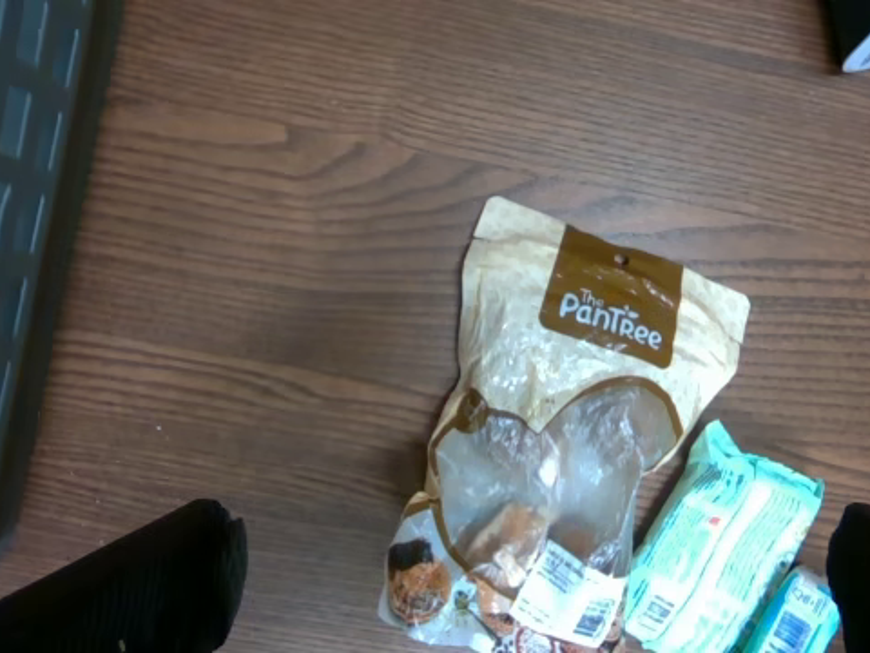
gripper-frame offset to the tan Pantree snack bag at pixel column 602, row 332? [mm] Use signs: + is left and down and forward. (-41, 55, 185)
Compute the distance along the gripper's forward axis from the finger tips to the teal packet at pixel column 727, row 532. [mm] 155
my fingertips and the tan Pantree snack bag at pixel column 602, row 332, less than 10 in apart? yes
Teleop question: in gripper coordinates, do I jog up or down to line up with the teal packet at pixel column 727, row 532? down
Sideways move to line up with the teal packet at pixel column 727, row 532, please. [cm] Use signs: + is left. -11
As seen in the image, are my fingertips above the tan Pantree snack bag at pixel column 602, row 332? no
